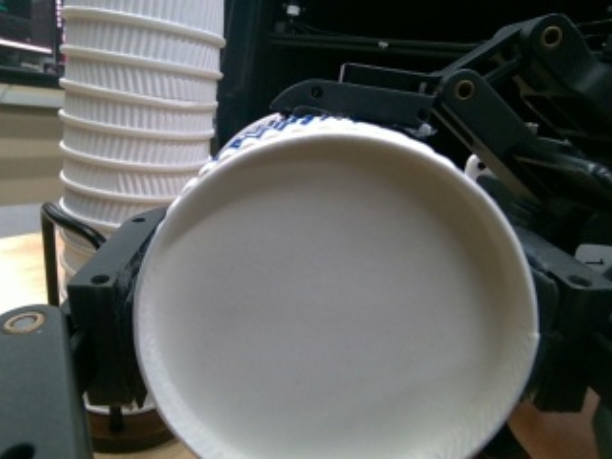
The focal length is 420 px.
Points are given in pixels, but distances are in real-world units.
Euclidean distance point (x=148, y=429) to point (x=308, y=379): 19.4 centimetres
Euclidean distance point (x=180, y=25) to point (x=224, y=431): 16.7 centimetres
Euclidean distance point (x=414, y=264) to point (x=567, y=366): 3.5 centimetres
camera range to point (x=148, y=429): 22.7 centimetres
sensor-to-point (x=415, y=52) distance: 106.1 centimetres
